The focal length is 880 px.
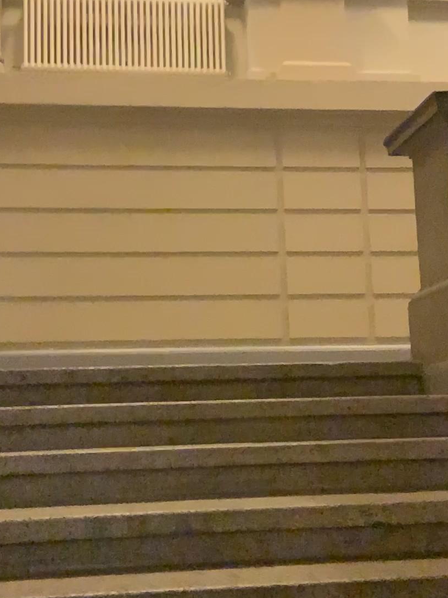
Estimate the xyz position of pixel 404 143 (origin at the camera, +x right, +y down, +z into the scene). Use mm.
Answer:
(746, -641, 3639)

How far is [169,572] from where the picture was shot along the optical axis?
2.18 meters

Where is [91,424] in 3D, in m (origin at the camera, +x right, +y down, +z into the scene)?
(-0.46, 0.44, 3.07)

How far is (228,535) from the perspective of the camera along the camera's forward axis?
7.89ft

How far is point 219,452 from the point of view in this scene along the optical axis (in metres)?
2.91

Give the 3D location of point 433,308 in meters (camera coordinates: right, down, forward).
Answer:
(0.81, 0.04, 3.40)

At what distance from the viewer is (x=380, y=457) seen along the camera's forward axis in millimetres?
2935

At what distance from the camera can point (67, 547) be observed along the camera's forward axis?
2310 mm

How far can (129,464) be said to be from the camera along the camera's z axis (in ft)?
9.09

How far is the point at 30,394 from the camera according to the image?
10.7ft

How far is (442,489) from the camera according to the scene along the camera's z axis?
2773mm

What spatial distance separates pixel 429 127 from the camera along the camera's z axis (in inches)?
139
